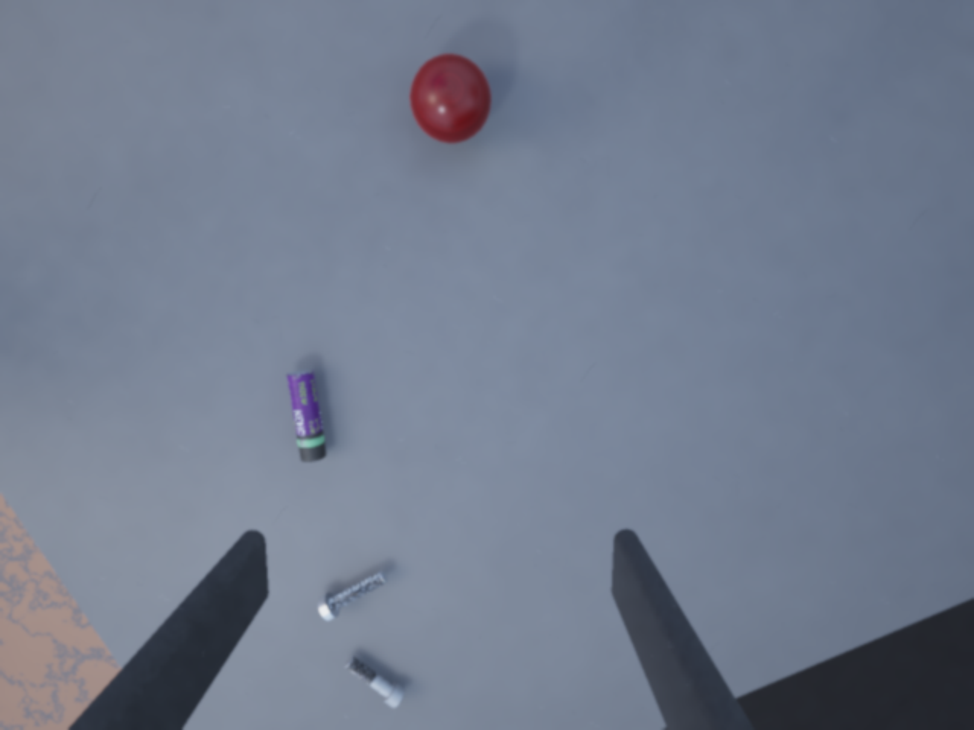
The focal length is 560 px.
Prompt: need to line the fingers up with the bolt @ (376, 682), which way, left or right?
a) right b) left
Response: b

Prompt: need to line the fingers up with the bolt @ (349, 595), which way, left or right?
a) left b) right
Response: a

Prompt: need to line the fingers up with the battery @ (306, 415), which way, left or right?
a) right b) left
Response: b

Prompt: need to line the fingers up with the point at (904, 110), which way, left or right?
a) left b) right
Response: b

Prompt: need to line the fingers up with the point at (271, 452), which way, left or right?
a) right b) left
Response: b

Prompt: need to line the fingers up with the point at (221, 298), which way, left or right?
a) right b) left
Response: b

